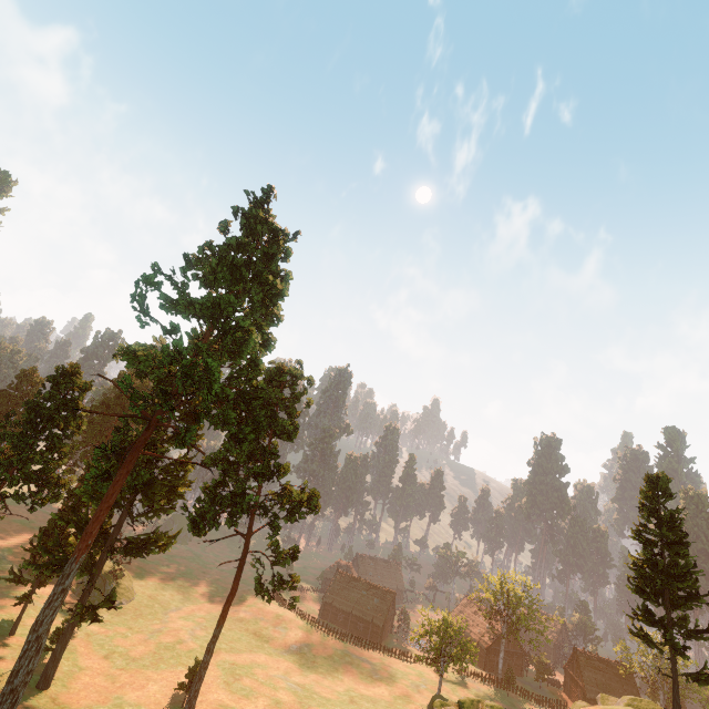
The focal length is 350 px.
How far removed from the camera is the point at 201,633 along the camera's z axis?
4647 centimetres

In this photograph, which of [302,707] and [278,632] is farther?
[278,632]

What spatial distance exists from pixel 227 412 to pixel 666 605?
1402 inches

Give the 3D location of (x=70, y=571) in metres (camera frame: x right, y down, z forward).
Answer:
(-18.57, 14.16, 23.17)

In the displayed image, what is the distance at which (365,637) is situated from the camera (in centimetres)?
6347

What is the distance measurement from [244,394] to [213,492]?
803cm

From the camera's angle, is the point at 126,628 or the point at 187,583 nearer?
the point at 126,628

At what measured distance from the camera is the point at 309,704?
36.8m

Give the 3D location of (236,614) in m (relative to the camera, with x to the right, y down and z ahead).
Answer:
(-17.91, 39.43, 53.81)

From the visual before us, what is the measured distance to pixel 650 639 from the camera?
25938mm

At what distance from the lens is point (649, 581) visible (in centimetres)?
2672

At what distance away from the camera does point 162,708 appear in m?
30.4

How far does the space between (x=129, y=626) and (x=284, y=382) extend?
3898cm

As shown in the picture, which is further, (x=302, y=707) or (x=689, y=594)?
(x=302, y=707)

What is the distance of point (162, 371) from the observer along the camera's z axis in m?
30.4

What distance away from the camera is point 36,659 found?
841 inches

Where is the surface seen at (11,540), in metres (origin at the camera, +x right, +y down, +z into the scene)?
(-53.83, 29.13, 55.66)

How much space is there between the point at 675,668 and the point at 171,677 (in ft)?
143

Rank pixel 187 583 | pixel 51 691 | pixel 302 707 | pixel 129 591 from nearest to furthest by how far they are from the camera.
pixel 51 691 → pixel 302 707 → pixel 129 591 → pixel 187 583

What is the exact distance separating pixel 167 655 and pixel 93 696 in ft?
34.7

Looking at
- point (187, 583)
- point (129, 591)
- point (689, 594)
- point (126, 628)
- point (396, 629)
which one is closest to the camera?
point (689, 594)

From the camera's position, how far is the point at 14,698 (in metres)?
20.5

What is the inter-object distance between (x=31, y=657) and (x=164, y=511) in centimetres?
1413
